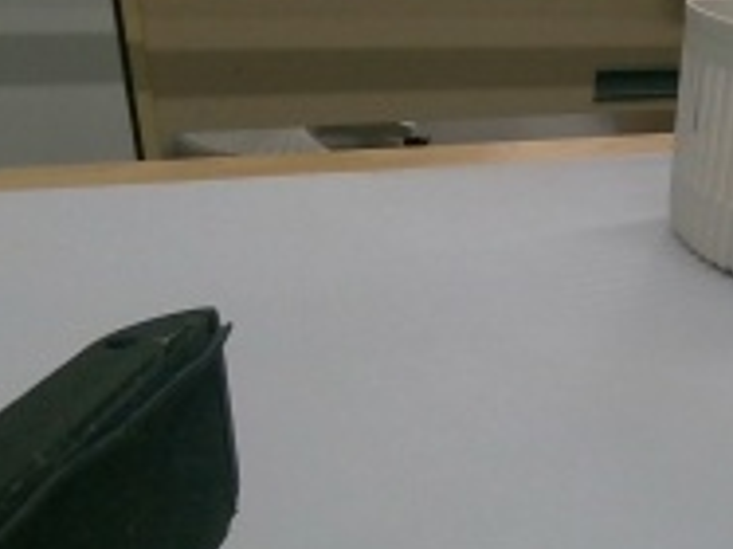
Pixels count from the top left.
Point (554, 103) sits 62.4 inches from the camera.
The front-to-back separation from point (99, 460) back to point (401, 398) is 7.7 inches.
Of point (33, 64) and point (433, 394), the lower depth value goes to point (433, 394).
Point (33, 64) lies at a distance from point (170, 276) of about 44.6 inches.
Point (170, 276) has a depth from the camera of 13.7 inches.
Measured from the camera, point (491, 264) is 13.8 inches away.
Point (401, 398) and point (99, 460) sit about 7.8 inches from each other.
